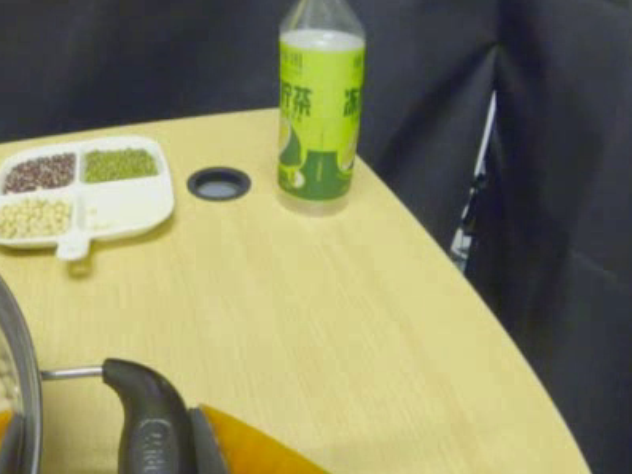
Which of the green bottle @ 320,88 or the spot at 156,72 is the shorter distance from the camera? The green bottle @ 320,88 is closer to the camera.
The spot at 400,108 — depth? I'd estimate 75.6 cm.
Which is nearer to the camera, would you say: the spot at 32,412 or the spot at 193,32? I'd say the spot at 32,412.
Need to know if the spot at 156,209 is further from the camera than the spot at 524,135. No
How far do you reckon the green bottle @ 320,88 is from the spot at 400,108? Roughly 45.8 cm in a straight line.
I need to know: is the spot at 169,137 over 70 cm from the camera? No
